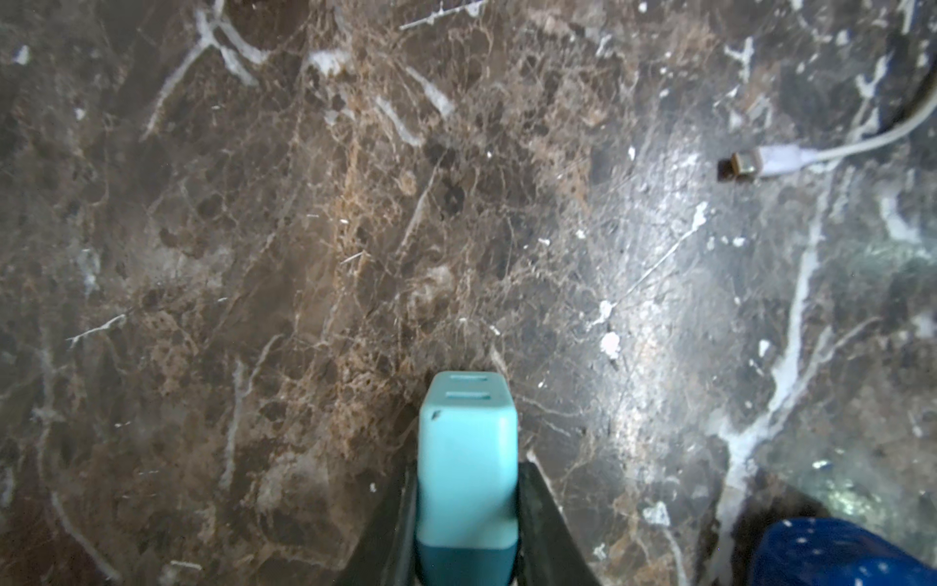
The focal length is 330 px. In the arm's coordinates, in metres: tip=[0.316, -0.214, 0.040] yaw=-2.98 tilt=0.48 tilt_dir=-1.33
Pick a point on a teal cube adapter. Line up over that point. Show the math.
Teal cube adapter: pixel (466, 452)
Going straight down, the gripper lands at: (465, 477)
Gap right in the image ≈ 0.001 m
Gap up in the image ≈ 0.014 m
Image right, in the arm's axes = (cos(yaw), sin(yaw)) = (cos(-2.98), sin(-2.98)) = (-0.987, -0.161)
Image up, in the arm's axes = (-sin(yaw), cos(yaw)) = (0.161, -0.987)
Move = gap right × image right + gap up × image up = 0.001 × (-0.987, -0.161) + 0.014 × (0.161, -0.987) = (0.001, -0.014) m
New position = tip + move = (0.316, -0.214) + (0.001, -0.014) = (0.317, -0.228) m
Length of the move = √(0.001² + (-0.014)²) = 0.014 m
Lined up before the move (within 0.02 m)? 0.014 < 0.02, so yes
